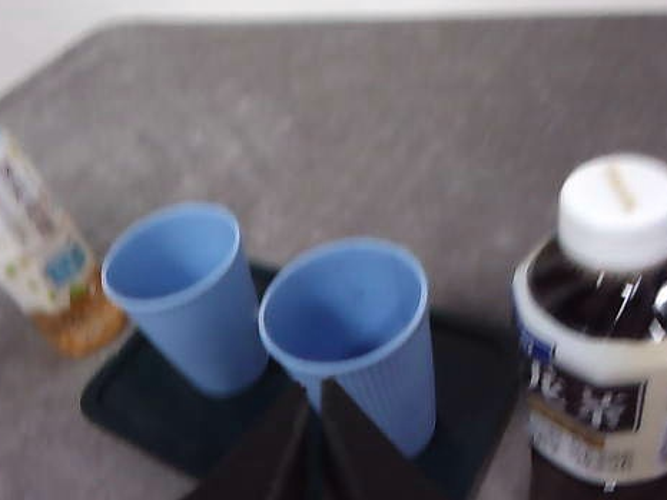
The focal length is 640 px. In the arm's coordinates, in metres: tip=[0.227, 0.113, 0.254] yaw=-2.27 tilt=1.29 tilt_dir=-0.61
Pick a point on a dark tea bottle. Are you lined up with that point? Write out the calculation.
Dark tea bottle: pixel (621, 364)
Going straight down, the gripper lands: below the picture
Offset right in the picture ≈ 0.073 m
Offset up in the picture ≈ 0.047 m
Picture right, in the arm's axes = (cos(yaw), sin(yaw)) = (cos(-2.27), sin(-2.27)) = (-0.644, -0.765)
Picture up, in the arm's axes = (-sin(yaw), cos(yaw)) = (0.765, -0.644)
Move = offset right × picture right + offset up × picture up = 0.073 × (-0.644, -0.765) + 0.047 × (0.765, -0.644) = (-0.011, -0.086) m
Goal = tip + move = (0.227, 0.113) + (-0.011, -0.086) = (0.216, 0.027) m
Length of the move = √((-0.011)² + (-0.086)²) = 0.087 m
Lined up (within 0.02 m)? 0.087 ≥ 0.02, so no
